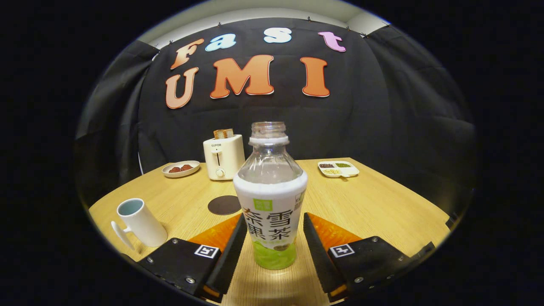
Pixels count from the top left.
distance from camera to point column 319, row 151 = 706 millimetres.
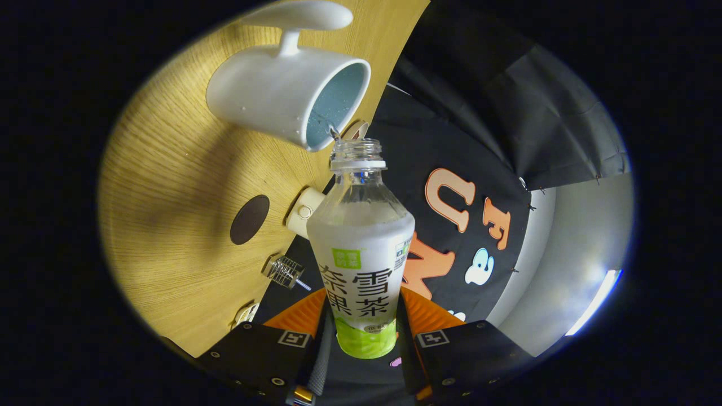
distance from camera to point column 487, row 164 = 913 millimetres.
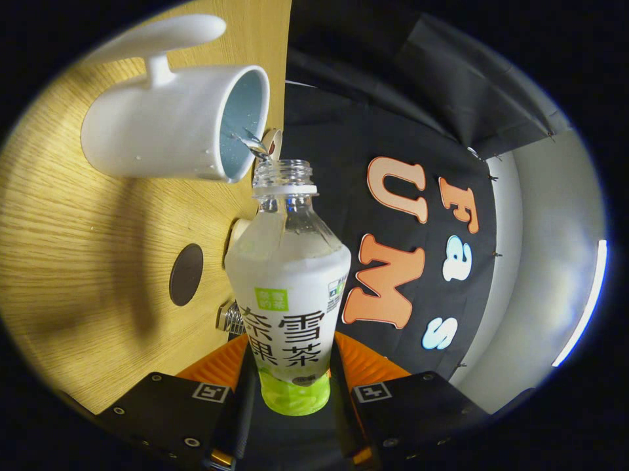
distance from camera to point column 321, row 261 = 80 millimetres.
